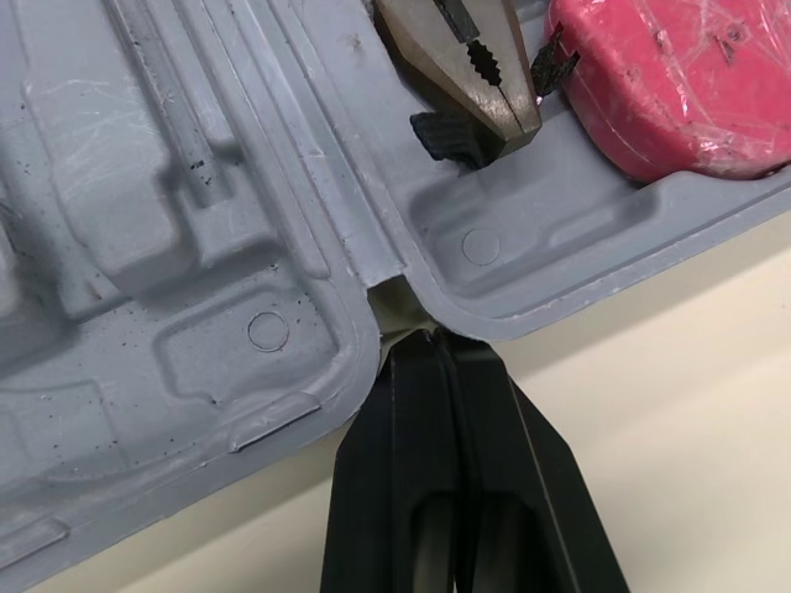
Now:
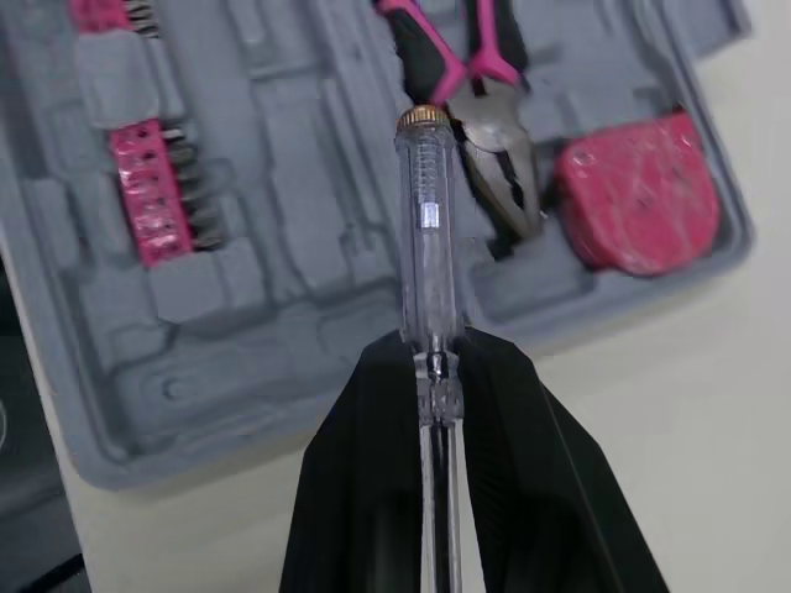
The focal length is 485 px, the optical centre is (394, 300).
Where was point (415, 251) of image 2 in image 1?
moved
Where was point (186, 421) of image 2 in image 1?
out of view
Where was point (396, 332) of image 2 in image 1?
on the gripper
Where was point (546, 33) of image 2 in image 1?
out of view
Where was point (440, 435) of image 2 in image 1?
on the gripper
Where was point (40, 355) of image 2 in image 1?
out of view
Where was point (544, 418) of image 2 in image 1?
on the gripper
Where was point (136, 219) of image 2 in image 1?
out of view
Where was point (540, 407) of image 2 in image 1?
on the gripper
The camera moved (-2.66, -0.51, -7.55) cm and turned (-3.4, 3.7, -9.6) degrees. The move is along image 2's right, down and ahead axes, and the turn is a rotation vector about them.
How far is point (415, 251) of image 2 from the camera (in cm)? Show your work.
In image 1: it moved, so can't triangulate
Estimated depth ≈ 9.9 cm
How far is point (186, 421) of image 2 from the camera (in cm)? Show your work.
In image 1: out of view, so can't triangulate
Estimated depth ≈ 15.3 cm
